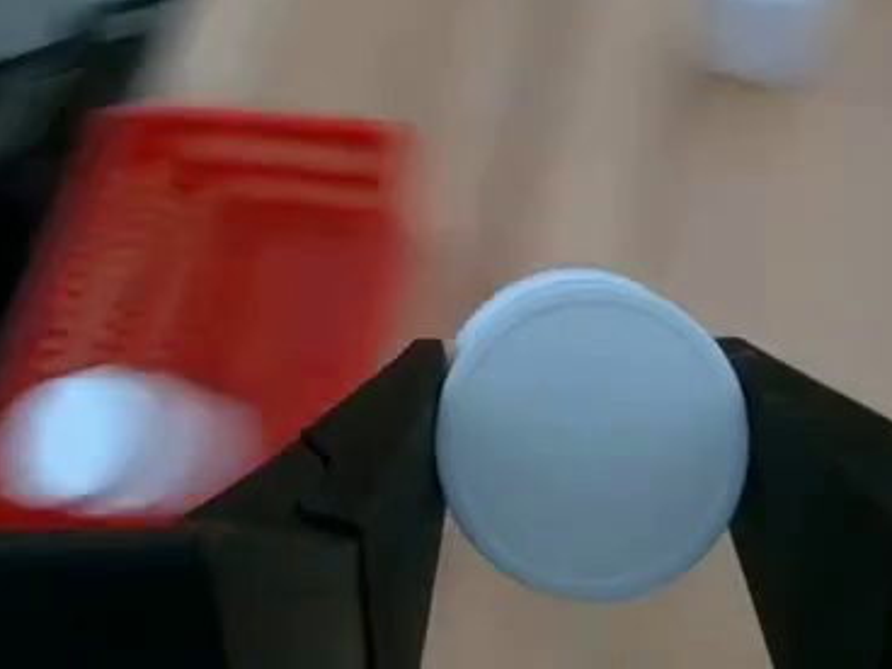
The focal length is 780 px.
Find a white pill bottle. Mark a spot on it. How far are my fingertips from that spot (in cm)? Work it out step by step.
Where the fingertips would meet: pixel (572, 369), depth ≈ 10.9 cm
White pill bottle: pixel (595, 432), depth ≈ 8.4 cm
Ahead = object depth - fingertip depth = 8.4 - 10.9 = -2.5 cm
Right of the fingertips ≈ 0.0 cm
Down from the fingertips ≈ 0.3 cm
Straight-line distance = sqrt(ahead^2 + right^2 + down^2) = sqrt((-2.5)^2 + 0.0^2 + 0.3^2) = 2.5 cm
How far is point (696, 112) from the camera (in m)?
0.296
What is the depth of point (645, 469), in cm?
8.4
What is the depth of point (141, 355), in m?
0.255
